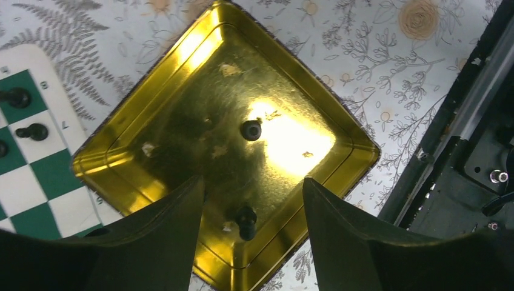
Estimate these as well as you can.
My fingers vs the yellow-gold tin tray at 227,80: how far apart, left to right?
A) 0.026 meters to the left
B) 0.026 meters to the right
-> A
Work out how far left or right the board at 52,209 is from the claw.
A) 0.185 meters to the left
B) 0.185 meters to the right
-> A
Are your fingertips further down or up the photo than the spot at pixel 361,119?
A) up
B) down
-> B
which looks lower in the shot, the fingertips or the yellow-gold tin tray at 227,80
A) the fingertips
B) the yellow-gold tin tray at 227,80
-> A
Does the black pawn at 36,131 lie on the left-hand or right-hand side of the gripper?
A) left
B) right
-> A
